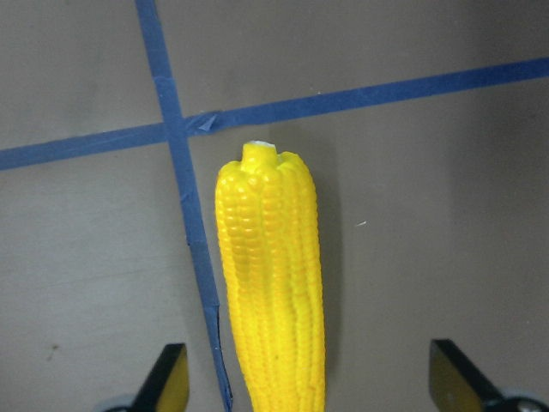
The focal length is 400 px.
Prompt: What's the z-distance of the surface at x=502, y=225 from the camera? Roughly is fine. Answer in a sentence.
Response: That's 231 mm.

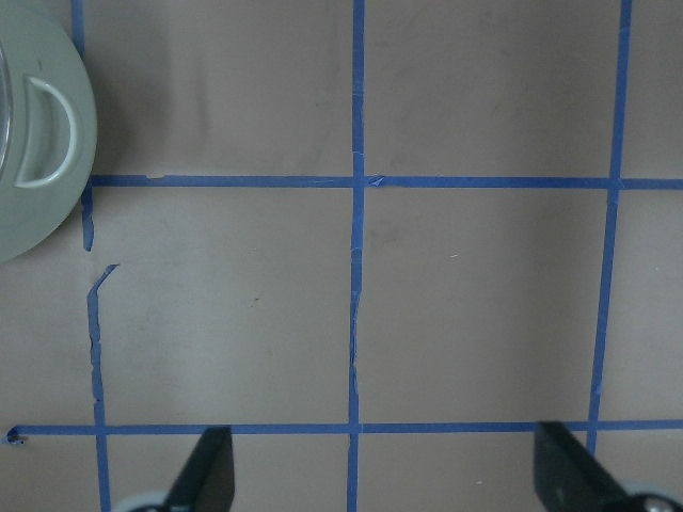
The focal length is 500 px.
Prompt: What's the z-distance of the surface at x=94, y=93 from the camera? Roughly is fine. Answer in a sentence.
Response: That's 433 mm.

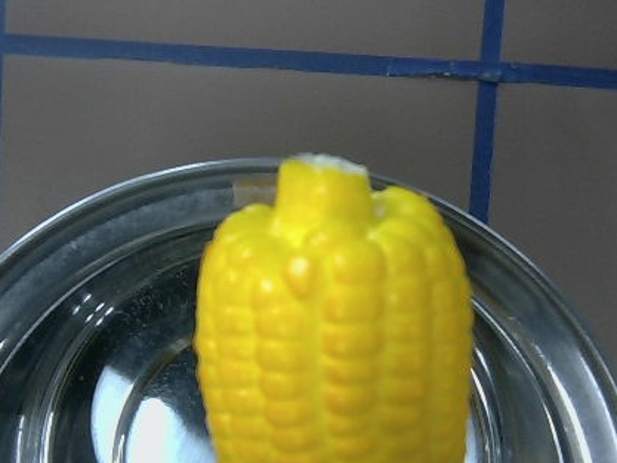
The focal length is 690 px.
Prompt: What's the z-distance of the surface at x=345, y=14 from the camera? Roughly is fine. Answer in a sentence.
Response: That's 344 mm.

